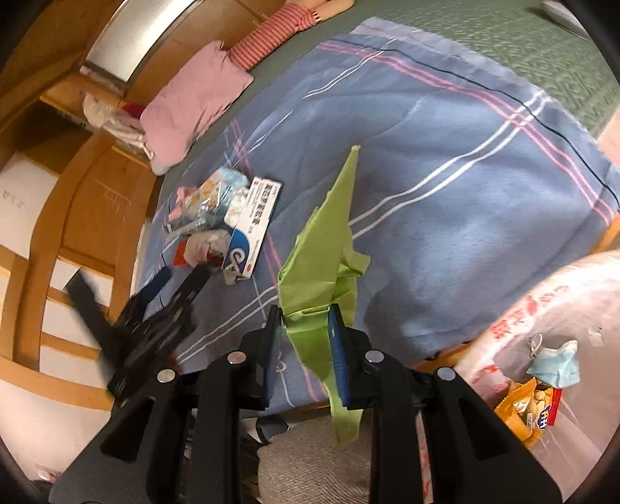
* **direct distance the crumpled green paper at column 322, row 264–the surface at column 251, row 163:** 363 millimetres
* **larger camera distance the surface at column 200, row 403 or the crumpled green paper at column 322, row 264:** the crumpled green paper at column 322, row 264
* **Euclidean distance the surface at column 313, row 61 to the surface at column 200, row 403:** 642 millimetres
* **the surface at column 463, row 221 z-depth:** 170 millimetres
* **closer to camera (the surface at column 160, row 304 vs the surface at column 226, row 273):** the surface at column 226, row 273
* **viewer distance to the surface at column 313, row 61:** 446 millimetres
